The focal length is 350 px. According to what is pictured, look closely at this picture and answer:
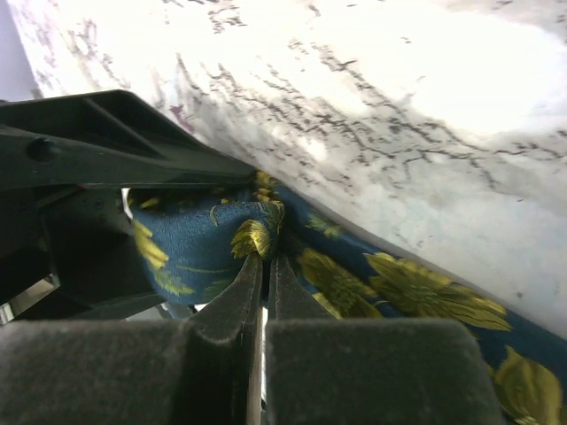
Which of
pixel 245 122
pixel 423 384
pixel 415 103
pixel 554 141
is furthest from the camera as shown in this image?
pixel 245 122

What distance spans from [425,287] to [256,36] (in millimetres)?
108

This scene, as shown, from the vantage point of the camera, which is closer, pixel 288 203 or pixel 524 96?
pixel 524 96

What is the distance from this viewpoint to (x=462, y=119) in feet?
0.283

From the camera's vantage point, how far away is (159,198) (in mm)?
152

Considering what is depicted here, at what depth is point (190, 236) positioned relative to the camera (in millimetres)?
132

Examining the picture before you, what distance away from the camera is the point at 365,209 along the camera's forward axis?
0.123 metres

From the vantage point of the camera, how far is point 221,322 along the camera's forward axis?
0.253 feet

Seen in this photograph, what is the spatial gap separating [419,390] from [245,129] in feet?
0.473

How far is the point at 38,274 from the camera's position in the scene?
0.527ft

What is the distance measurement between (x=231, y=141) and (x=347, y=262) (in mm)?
85

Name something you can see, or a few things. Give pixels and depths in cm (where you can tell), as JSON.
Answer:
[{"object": "roll", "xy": [190, 244], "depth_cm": 13.3}, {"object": "flat tie", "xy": [399, 292]}]

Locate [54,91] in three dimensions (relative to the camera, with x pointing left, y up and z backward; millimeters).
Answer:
(327, 174, -486)

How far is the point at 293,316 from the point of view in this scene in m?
0.081

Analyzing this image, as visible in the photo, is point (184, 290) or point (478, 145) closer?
point (478, 145)

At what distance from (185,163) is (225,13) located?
0.206 ft

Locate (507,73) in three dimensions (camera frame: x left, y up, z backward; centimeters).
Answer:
(-4.8, 3.1, -7.5)

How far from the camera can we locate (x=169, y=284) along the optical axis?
0.144m
